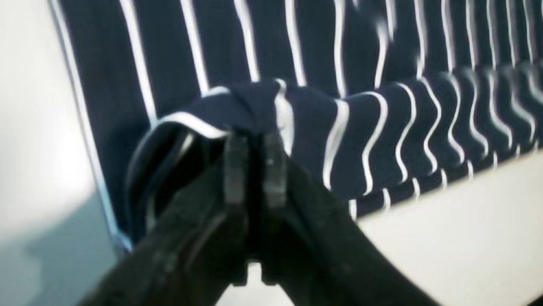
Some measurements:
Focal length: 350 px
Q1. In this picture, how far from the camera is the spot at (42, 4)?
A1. 0.132m

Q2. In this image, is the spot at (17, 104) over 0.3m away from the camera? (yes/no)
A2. No

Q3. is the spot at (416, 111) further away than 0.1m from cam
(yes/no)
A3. Yes

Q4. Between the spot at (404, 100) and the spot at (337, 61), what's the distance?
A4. 0.051m

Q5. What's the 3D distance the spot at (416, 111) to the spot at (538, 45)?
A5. 0.199m

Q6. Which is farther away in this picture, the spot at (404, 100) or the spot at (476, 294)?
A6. The spot at (476, 294)

